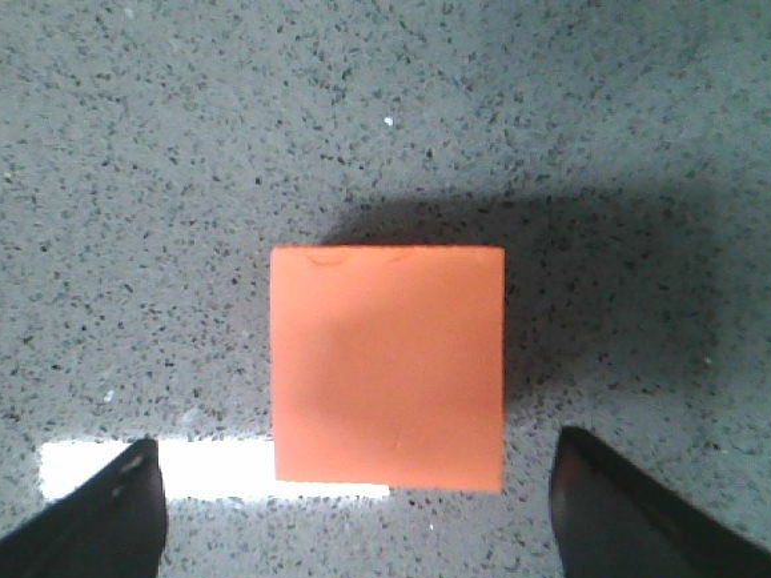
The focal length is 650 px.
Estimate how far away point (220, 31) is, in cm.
22.8
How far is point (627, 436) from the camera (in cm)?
22.0
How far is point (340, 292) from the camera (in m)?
0.17
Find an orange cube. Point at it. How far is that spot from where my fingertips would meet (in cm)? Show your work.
Where the fingertips would meet: at (373, 484), depth ≈ 11.7 cm
Orange cube: at (389, 332), depth ≈ 16.6 cm
Ahead = object depth - fingertip depth = 16.6 - 11.7 = 4.9 cm
Right of the fingertips ≈ 0.5 cm
Down from the fingertips ≈ -2.5 cm
Distance = sqrt(ahead^2 + right^2 + down^2) = sqrt(4.9^2 + 0.5^2 + (-2.5)^2) = 5.5 cm
